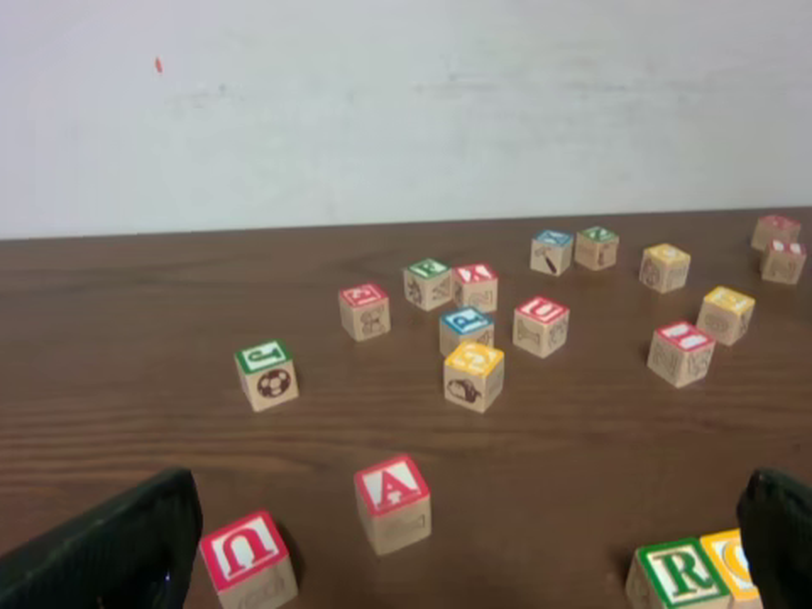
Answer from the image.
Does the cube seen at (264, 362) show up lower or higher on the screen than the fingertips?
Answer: Higher
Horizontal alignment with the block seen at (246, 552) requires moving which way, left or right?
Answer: Left
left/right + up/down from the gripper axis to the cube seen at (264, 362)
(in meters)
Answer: 0.128 m left, 0.114 m down
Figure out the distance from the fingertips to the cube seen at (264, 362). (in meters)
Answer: About 0.284 m
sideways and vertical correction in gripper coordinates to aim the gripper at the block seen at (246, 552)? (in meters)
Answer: 0.094 m left, 0.127 m down
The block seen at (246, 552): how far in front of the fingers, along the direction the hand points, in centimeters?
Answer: About 9.4 cm
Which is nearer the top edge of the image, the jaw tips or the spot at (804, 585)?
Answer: The jaw tips
